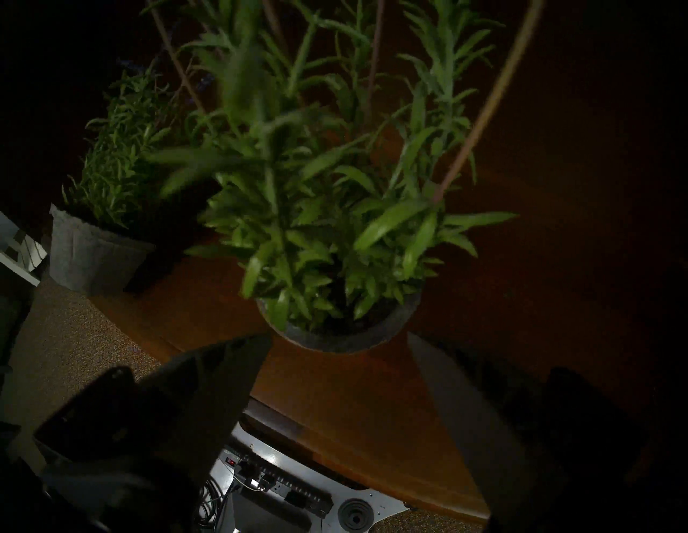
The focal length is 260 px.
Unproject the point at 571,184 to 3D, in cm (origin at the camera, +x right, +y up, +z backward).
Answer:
(22.8, 7.9, -22.0)

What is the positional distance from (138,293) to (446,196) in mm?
307

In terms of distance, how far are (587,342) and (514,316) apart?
0.066 metres

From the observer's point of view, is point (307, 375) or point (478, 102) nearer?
point (307, 375)

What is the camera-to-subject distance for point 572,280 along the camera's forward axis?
19.5 centimetres

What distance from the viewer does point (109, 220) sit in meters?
0.175

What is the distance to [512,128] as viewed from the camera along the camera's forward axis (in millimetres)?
212

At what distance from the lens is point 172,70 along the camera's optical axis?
1.035 ft

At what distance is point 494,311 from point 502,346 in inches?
1.07

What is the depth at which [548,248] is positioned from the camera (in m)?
0.211

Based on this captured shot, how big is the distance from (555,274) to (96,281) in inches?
14.90

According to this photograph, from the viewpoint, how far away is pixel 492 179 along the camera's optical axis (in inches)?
9.93

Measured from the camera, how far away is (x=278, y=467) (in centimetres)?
69.1

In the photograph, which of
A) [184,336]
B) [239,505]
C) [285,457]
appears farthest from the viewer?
[285,457]

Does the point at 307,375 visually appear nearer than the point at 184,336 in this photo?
Yes

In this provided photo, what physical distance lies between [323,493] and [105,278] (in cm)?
79.9

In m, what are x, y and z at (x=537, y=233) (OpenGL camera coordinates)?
(0.180, 0.028, -0.219)

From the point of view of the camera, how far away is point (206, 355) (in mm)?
84

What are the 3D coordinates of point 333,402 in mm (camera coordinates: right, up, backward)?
(-4, -95, -174)

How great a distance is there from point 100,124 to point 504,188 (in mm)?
370

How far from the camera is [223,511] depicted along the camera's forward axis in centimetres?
59.1

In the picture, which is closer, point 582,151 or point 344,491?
point 582,151

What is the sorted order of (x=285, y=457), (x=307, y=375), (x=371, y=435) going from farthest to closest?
(x=285, y=457)
(x=307, y=375)
(x=371, y=435)
